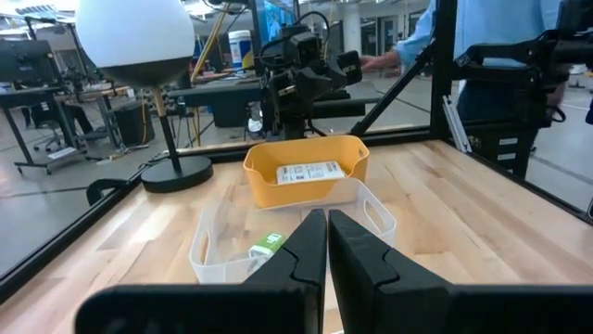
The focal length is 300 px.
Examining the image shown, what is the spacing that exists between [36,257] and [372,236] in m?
0.510

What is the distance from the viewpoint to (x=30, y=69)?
10.437 ft

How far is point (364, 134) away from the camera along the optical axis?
29.20 inches

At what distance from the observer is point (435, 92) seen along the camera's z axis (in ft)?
2.338

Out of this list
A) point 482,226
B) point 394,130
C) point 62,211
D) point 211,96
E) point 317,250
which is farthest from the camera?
point 62,211

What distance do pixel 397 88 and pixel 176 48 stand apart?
19.32 inches

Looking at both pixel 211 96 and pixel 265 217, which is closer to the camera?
pixel 265 217

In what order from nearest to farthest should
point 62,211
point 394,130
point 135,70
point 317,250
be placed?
1. point 317,250
2. point 135,70
3. point 394,130
4. point 62,211

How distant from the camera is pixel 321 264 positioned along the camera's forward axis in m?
0.066

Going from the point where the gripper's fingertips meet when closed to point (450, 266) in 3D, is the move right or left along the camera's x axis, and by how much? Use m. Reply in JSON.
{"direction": "right", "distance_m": 0.159}

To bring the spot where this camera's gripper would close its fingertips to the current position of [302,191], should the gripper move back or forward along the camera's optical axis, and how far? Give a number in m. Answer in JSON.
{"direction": "forward", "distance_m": 0.349}

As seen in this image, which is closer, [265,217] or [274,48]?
[265,217]

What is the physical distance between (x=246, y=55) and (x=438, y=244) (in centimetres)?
130.4

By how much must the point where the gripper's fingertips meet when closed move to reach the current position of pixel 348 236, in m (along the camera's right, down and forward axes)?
(0.003, -0.001, -0.028)

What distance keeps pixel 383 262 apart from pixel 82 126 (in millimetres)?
4411

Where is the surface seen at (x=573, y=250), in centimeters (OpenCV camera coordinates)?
(31.1, 9.1, 33.7)

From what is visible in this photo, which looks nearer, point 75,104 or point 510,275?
point 510,275

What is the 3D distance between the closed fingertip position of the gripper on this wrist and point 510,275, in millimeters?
307

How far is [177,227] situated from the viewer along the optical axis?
1.547 ft

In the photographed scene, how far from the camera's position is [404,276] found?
0.198 ft

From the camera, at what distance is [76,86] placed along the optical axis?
350.3 centimetres

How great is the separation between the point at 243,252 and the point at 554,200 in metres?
0.454

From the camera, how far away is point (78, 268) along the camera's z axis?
395 millimetres

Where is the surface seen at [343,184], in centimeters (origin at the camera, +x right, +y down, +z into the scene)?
(6.5, 2.1, 44.4)

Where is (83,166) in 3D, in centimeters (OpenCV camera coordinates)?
(-229.5, -3.8, 316.7)

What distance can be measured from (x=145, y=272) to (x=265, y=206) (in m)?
0.191

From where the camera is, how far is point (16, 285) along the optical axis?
37.0 cm
